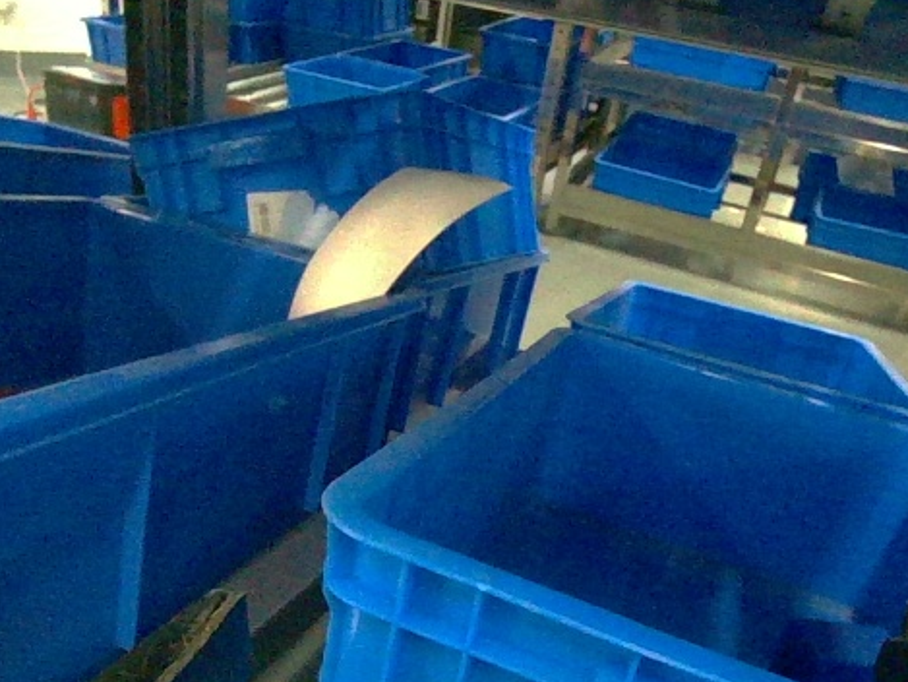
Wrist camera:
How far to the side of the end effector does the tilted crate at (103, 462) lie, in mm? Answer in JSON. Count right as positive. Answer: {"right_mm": -183}
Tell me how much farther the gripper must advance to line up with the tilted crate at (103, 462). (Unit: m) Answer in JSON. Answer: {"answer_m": 0.213}
